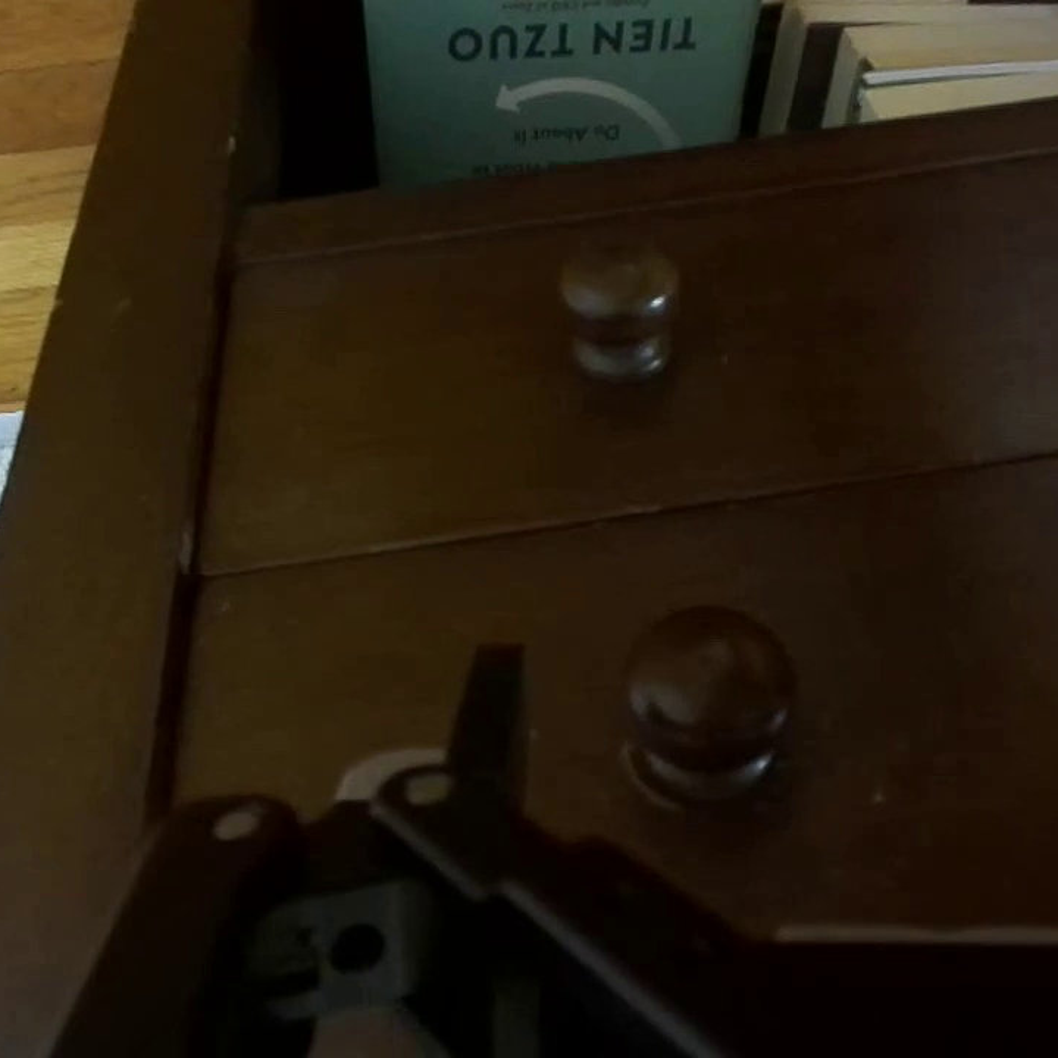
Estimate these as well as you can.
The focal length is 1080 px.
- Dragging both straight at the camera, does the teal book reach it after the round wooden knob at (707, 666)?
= yes
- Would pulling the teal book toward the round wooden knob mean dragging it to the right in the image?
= yes
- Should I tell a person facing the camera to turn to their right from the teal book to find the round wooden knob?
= no
